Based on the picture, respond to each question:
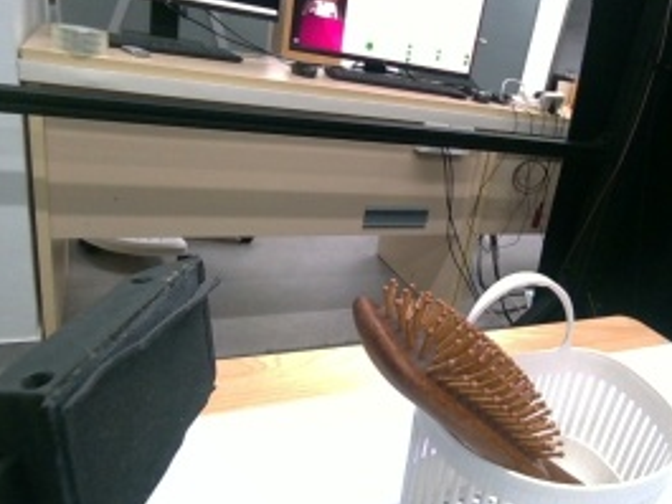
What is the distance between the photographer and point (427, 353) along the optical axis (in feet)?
0.764

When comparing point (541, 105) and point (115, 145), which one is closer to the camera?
point (115, 145)

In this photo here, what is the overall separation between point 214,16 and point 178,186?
62.3 centimetres

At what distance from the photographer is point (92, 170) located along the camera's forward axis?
52.11 inches

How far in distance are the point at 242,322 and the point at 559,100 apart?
1.206 m

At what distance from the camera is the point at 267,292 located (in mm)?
1890

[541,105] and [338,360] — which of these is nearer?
[338,360]

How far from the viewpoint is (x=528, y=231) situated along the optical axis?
5.964ft

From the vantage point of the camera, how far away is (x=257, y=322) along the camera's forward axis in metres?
1.709

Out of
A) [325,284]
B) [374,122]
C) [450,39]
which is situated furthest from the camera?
[325,284]

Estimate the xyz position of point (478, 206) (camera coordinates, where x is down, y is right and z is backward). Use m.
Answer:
(-0.146, 0.454, -1.713)

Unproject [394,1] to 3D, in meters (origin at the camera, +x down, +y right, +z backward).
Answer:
(-0.774, 0.181, -1.673)

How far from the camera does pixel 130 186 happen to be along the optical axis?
136.5 centimetres

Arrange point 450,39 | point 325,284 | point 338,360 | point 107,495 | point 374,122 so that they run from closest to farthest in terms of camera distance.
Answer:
point 107,495, point 338,360, point 374,122, point 450,39, point 325,284

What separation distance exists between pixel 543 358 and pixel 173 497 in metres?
0.247

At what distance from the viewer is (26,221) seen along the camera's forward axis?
129.2 centimetres

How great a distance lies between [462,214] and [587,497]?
1.497 metres

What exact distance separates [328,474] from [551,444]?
0.543ft

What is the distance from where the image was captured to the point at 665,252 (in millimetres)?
1476

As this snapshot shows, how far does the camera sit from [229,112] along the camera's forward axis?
1.039 meters

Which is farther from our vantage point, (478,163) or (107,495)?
(478,163)

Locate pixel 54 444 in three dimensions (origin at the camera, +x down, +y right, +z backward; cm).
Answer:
(2.0, -2.8, -6.0)

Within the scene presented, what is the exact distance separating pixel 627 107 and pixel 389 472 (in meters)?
1.296
